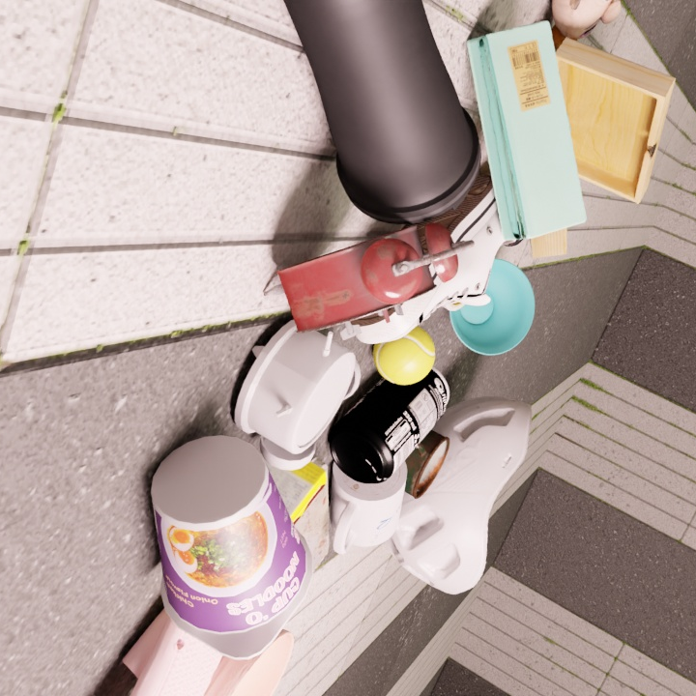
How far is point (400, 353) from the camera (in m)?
0.900
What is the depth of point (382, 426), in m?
0.936
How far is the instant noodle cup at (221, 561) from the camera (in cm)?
66.5
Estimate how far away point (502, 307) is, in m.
1.112
